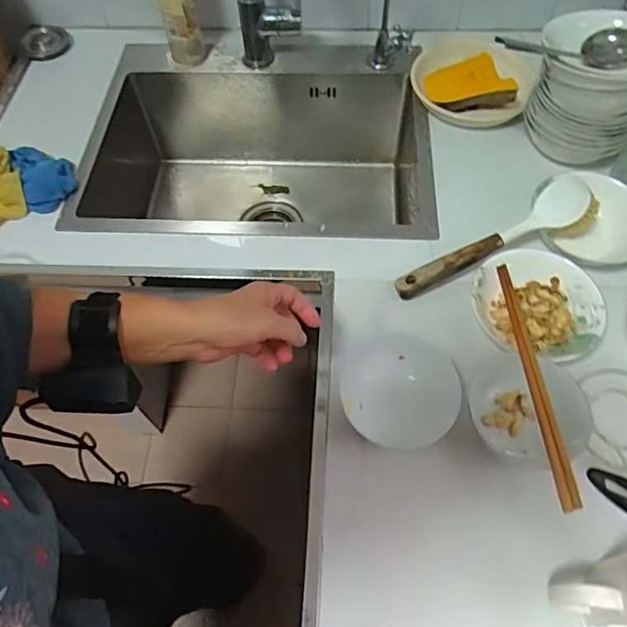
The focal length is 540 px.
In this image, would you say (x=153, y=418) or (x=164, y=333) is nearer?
(x=164, y=333)

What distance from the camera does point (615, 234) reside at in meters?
0.65

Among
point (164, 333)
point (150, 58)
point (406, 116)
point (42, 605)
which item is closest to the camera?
point (42, 605)

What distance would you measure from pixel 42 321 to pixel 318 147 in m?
0.65

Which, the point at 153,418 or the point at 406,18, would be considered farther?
the point at 153,418

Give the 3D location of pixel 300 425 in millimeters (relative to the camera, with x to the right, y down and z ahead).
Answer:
(-34, 286, 1415)

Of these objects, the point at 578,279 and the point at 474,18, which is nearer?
the point at 578,279

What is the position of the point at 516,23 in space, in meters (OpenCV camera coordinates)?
(0.331, -0.473, 0.852)

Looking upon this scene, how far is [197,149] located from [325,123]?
9.44 inches

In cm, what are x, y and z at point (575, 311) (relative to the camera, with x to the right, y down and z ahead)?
(29.2, -0.4, 60.4)

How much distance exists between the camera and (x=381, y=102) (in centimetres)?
86.6

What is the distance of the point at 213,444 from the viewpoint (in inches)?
56.66

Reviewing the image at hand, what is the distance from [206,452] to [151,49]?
3.250 feet

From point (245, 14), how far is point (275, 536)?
1205mm

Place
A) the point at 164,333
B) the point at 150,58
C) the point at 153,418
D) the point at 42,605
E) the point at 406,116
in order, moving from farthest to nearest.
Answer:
the point at 153,418, the point at 406,116, the point at 150,58, the point at 164,333, the point at 42,605

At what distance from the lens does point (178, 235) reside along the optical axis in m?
0.69

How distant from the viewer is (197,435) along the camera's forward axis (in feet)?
4.70

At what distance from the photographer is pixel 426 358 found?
0.57 meters

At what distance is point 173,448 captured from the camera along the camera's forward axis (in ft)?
4.71

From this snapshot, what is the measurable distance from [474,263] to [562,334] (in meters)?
0.12

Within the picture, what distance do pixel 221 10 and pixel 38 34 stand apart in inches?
11.66

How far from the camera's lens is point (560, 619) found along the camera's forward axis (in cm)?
58.0

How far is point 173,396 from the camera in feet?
4.62
